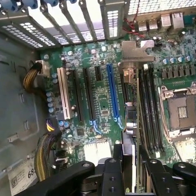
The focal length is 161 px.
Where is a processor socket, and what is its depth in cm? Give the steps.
Pixel: (183, 107)
Edge pixels: (179, 89), (186, 135)
Apparent size = √((186 - 179)² + (135 - 89)²) = 47 px
Real size ≈ 8.0 cm
Distance from the camera = focal length · real size / apparent size = 161 · 8.0 / 47 = 27.4 cm
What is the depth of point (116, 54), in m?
0.278
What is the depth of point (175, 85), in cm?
28.0
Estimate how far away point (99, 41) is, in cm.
27.7
